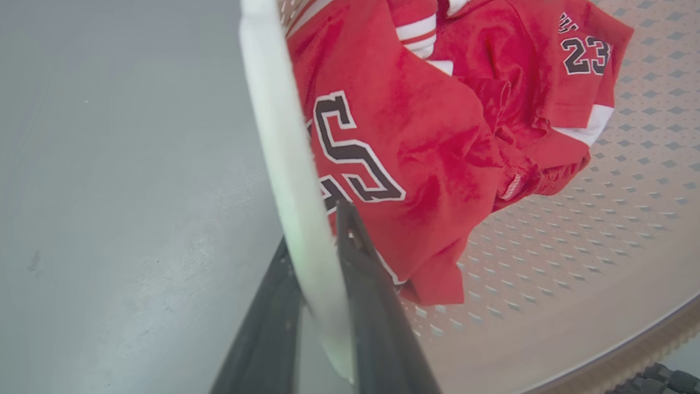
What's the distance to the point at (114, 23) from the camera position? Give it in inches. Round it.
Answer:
11 inches
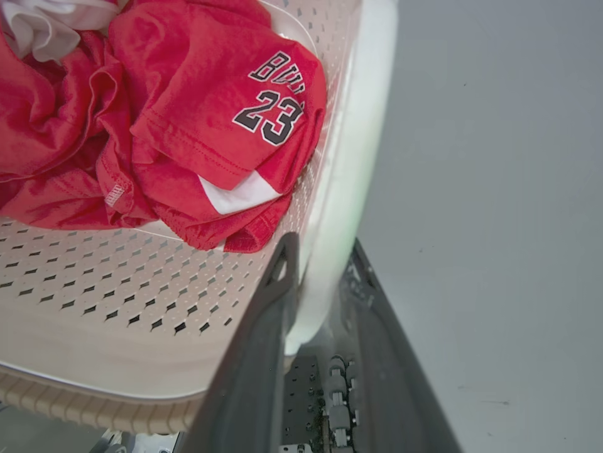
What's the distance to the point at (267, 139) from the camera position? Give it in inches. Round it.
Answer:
8 inches
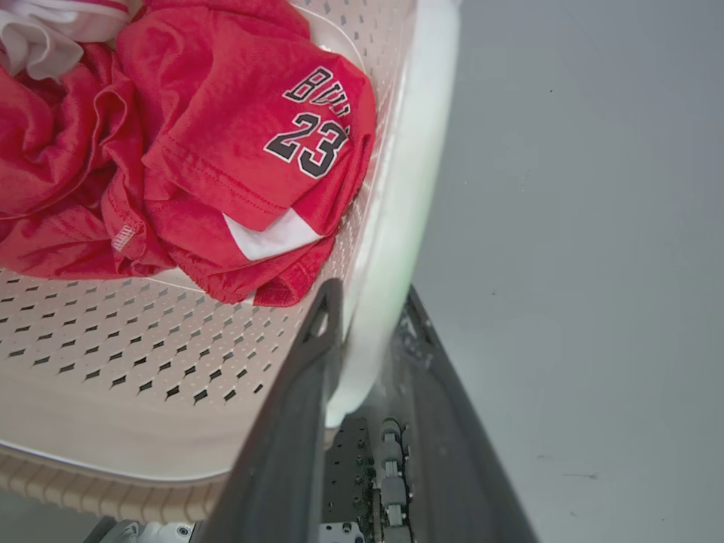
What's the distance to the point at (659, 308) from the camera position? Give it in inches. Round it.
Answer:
16 inches
